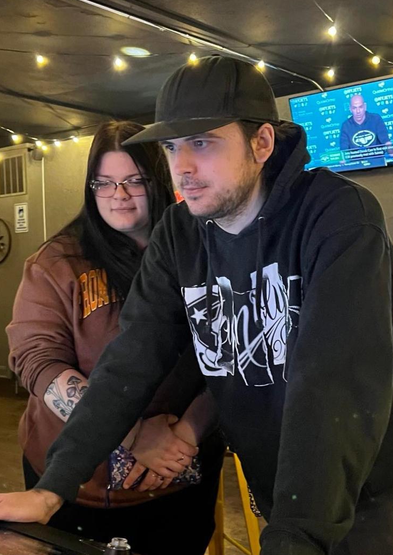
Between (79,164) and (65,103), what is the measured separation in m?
1.30

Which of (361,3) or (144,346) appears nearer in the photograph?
(144,346)

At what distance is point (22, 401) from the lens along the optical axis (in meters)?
7.38

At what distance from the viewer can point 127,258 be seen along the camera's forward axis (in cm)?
175

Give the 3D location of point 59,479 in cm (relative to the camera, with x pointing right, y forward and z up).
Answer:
(-22, 119, -32)

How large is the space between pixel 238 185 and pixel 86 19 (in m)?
3.88

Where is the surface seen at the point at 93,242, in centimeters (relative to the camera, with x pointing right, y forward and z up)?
(-24, 175, 8)

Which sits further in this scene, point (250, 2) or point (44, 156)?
point (44, 156)

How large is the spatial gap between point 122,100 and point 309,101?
1.81 m

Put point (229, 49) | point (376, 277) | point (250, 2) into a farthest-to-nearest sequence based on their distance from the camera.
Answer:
point (229, 49) > point (250, 2) > point (376, 277)

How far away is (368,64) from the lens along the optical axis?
19.7 ft

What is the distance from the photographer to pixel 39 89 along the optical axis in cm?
648

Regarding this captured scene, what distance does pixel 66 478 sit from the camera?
1.19 metres

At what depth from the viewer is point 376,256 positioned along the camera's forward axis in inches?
41.7

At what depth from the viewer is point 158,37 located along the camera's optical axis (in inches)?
204

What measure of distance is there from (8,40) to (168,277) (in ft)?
14.0

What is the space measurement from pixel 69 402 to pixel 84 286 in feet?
0.87

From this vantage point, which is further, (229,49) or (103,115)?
(103,115)

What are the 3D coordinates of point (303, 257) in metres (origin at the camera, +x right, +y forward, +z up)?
(0.16, 1.14, 0.03)

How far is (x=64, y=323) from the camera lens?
1704 millimetres

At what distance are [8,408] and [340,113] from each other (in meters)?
3.99

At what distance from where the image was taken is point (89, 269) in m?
1.72

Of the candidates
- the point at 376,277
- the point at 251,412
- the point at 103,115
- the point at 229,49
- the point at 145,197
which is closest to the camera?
the point at 376,277
